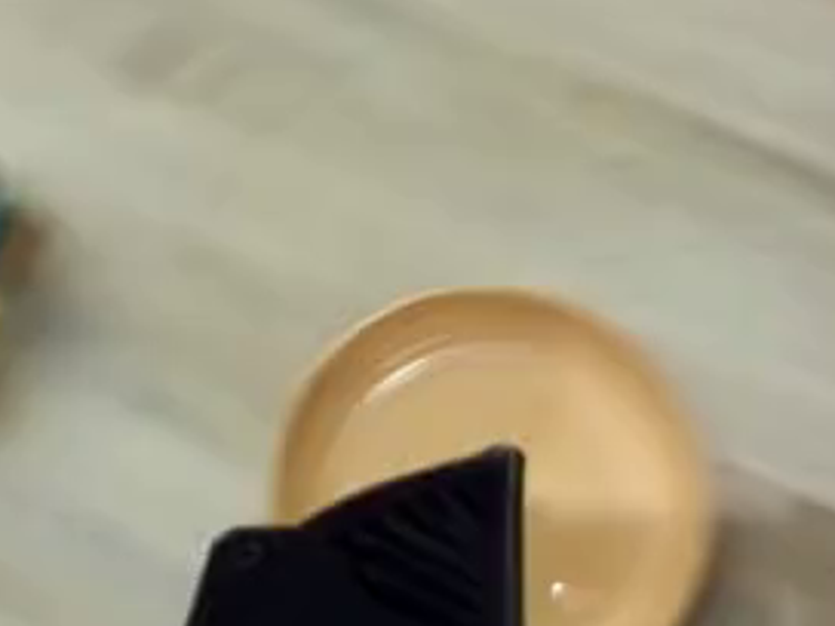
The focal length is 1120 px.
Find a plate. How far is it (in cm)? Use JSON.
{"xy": [480, 366], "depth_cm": 49.0}
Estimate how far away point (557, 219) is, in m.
0.510
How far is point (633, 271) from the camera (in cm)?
50.2
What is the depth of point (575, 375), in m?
0.484
